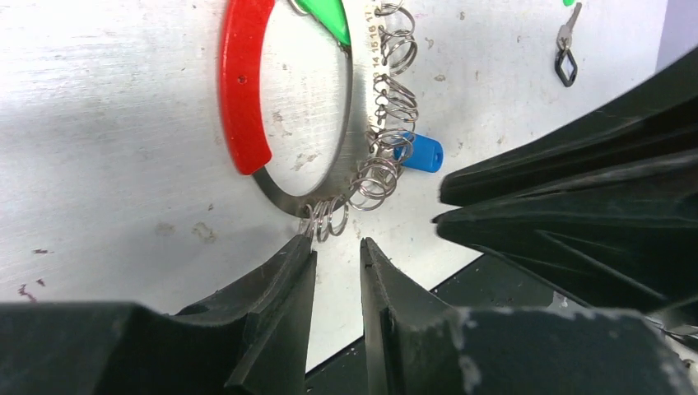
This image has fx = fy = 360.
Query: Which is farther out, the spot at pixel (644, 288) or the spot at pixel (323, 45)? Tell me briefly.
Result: The spot at pixel (323, 45) sits farther back.
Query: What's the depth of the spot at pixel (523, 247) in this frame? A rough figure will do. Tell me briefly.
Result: The spot at pixel (523, 247) sits about 133mm away.
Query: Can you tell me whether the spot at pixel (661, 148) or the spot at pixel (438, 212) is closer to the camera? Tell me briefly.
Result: Looks like the spot at pixel (661, 148).
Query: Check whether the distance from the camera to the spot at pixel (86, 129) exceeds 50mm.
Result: Yep.
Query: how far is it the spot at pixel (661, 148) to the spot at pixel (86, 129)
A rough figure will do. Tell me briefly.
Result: Approximately 200mm.
